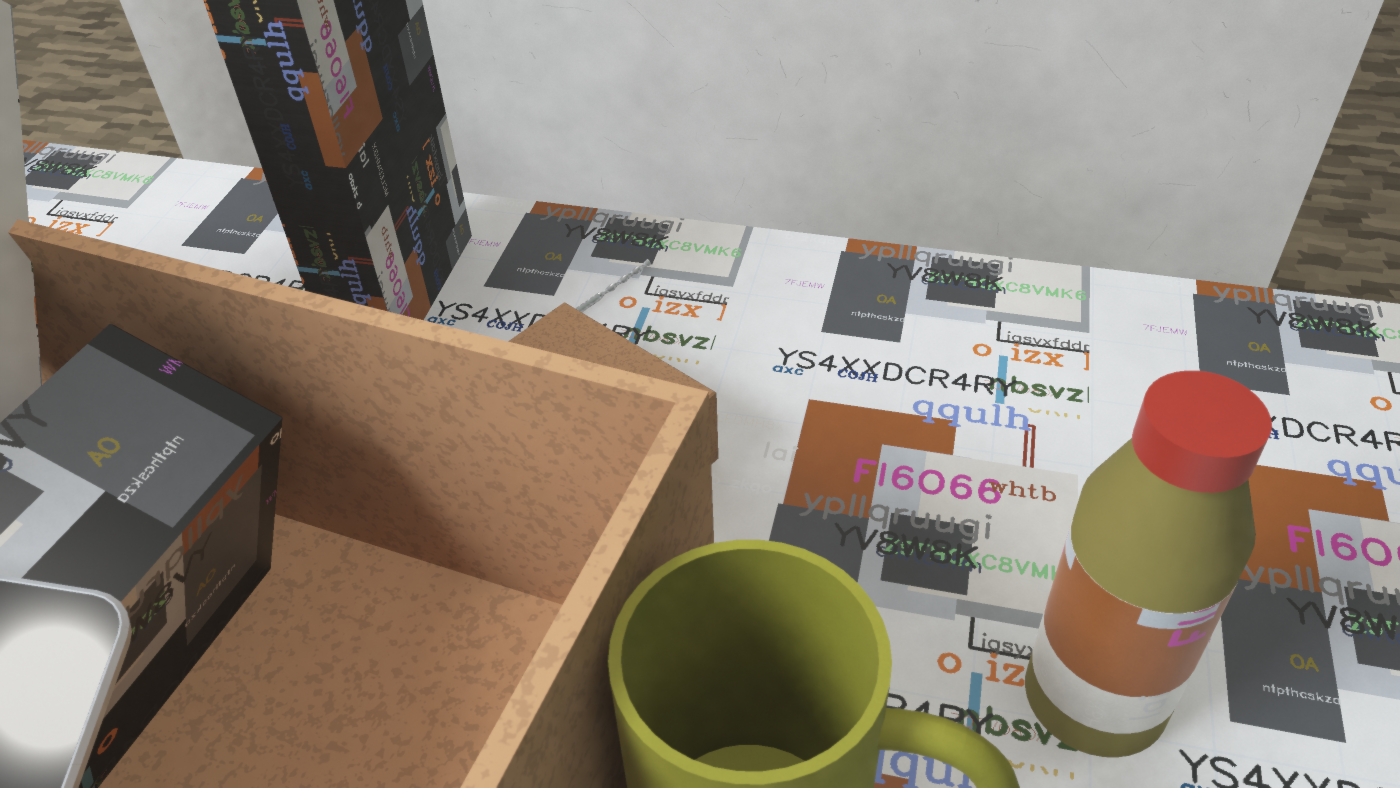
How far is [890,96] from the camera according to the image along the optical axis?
791 millimetres

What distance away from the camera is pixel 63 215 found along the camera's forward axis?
590 millimetres

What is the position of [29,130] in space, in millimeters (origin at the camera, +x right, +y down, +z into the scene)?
(-1236, -486, 2144)

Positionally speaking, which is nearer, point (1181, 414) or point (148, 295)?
point (1181, 414)

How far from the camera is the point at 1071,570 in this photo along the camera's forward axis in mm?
328

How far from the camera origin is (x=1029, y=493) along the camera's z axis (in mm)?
441

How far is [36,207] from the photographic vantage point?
0.595 metres

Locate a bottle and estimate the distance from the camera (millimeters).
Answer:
(1148, 566), 301 millimeters

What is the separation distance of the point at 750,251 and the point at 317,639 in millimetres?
264

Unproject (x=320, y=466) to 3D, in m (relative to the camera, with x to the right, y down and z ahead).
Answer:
(-0.132, 0.025, 0.404)

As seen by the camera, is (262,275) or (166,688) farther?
(262,275)

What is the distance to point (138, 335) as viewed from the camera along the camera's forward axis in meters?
0.390

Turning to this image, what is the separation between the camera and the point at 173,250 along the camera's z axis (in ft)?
1.856

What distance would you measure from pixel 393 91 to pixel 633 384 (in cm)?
21.6

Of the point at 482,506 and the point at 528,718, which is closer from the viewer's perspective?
the point at 528,718

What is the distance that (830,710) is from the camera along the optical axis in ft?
1.083

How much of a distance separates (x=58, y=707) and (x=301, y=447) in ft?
0.463

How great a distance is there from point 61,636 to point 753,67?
62.2 cm
